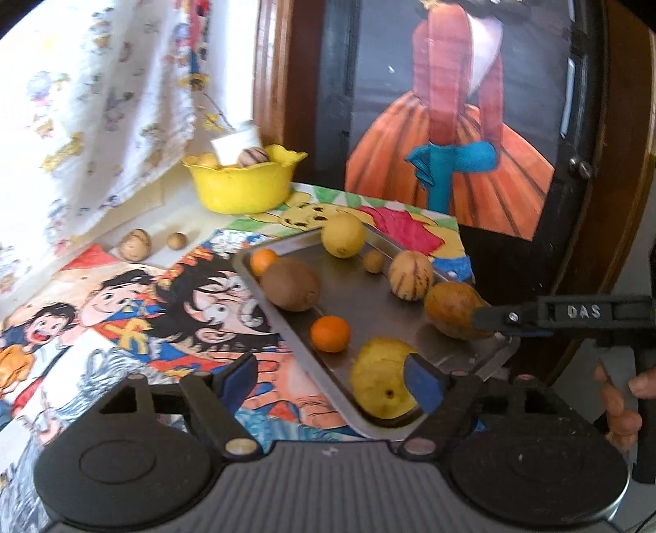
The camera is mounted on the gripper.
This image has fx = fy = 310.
The large brown-yellow pear-shaped fruit at (453, 310) — depth?
Answer:
10.0in
What's the depth of the yellow bowl at (242, 183) in this frame?
Answer:
17.4in
From the round yellow lemon at (343, 235), how far is the brown kiwi at (291, 284)?
Answer:
4.7in
For this image, determine the depth of the metal tray at (369, 304).
Answer:
12.7in
Please compute the straight-line distance between the large brown-yellow pear-shaped fruit at (453, 310) and point (363, 219).
Answer:
12.4in
I want to know how far the striped pale melon-like fruit at (411, 276) is from the small tan ball-shaped fruit at (374, 260).
Answer:
2.6in
I need to know if the small tan ball-shaped fruit at (374, 260) is closer than 6.1in to the camera.
Answer:
No
